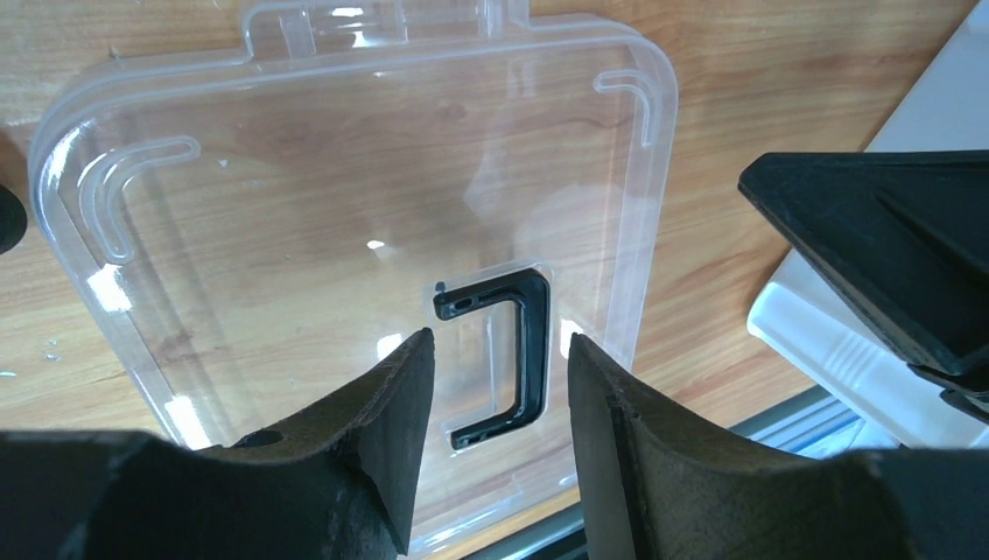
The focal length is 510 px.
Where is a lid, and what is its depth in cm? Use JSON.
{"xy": [358, 181], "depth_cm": 14.9}
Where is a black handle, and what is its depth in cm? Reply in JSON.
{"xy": [520, 286], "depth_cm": 17.9}
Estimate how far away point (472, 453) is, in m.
0.246
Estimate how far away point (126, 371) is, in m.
0.148
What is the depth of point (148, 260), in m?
0.135
